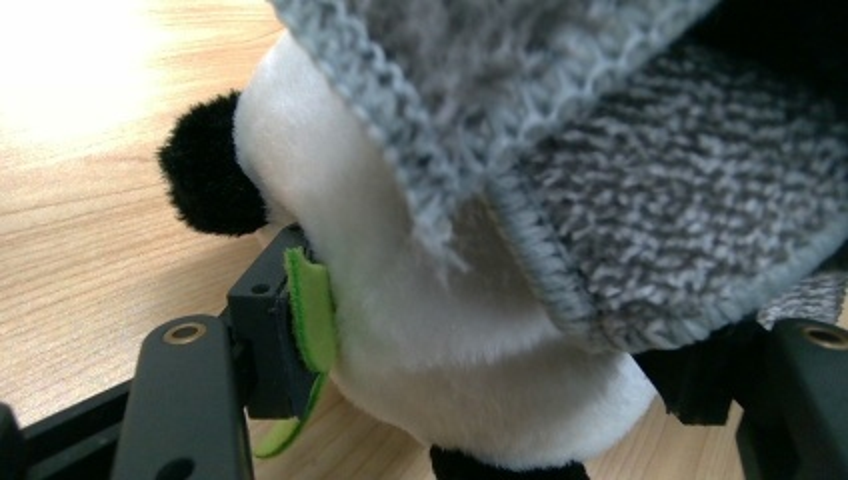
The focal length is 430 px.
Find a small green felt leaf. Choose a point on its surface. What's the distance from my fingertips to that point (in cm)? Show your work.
Where the fingertips would meet: at (463, 265), depth: about 11.2 cm
Small green felt leaf: at (313, 315), depth: about 8.2 cm
Ahead = object depth - fingertip depth = 8.2 - 11.2 = -3.0 cm
Right of the fingertips: about -3.1 cm
Down from the fingertips: about 0.8 cm
Straight-line distance = sqrt(ahead^2 + right^2 + down^2) = sqrt((-3.0)^2 + (-3.1)^2 + 0.8^2) = 4.4 cm
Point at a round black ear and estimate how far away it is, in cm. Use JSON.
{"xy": [217, 199], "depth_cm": 12.1}
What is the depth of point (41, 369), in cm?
11.1
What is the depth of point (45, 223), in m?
0.131
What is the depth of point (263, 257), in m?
0.088
